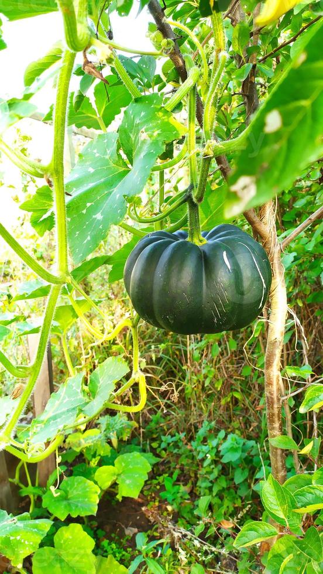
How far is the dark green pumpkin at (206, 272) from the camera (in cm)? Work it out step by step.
Endpoints: (123, 279), (271, 279)
Physical size ≈ 20.8 cm
Apparent size = 271 − 123 = 148 px
Focal length ≈ 420 px
Distance from the camera = focal length × physical size ÷ apparent size = 420 × 20.8 ÷ 148 = 59.0 cm
